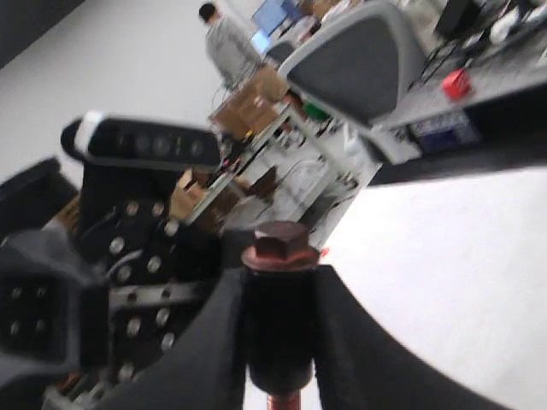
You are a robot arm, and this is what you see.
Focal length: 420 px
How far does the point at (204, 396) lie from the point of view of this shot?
7.1 centimeters, roughly.
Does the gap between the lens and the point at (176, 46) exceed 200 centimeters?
Yes.
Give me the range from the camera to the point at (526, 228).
It's 48.7 centimeters away.
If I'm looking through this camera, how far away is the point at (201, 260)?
Roughly 22.1 centimeters from the viewpoint.
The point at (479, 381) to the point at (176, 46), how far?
Roughly 379.2 centimeters.
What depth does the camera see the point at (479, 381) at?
Around 39.9 centimeters.
